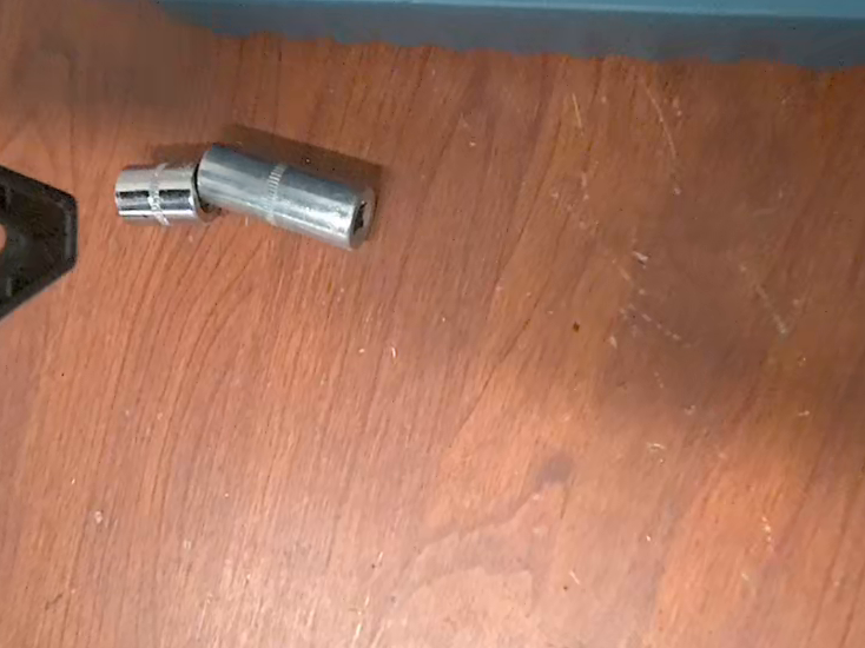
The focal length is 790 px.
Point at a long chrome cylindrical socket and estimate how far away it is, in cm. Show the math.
Position in the image: (278, 193)
Endpoints: (195, 169), (368, 223)
Apparent size = √((368 - 195)² + (223 - 169)²) = 181 px
Physical size ≈ 5.1 cm
Distance from the camera = focal length · physical size / apparent size = 790 · 5.1 / 181 = 22.3 cm
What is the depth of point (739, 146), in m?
0.189
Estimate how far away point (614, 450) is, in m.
0.198
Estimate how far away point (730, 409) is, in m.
0.190
